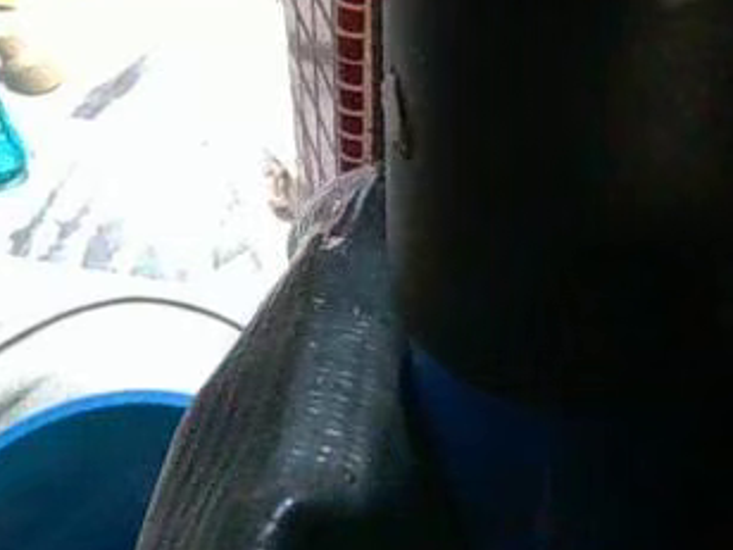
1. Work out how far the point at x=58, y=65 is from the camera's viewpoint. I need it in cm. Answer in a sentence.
Looking through the camera, the point at x=58, y=65 is about 128.3 cm away.
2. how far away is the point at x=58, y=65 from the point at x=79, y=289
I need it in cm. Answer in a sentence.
Measured point to point, the point at x=79, y=289 and the point at x=58, y=65 are 37.7 cm apart.
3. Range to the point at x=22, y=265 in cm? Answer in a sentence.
The camera's distance to the point at x=22, y=265 comes out to 108.1 cm.
